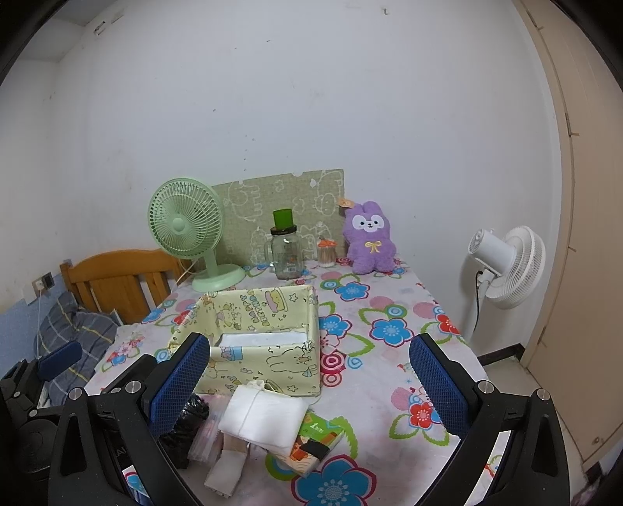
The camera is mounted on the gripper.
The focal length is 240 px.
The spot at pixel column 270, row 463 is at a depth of 19.8 centimeters.
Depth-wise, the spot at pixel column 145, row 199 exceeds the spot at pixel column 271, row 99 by 11.3 centimeters.
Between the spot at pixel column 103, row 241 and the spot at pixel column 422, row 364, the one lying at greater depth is the spot at pixel column 103, row 241.
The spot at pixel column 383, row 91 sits 57.6 centimeters from the camera.
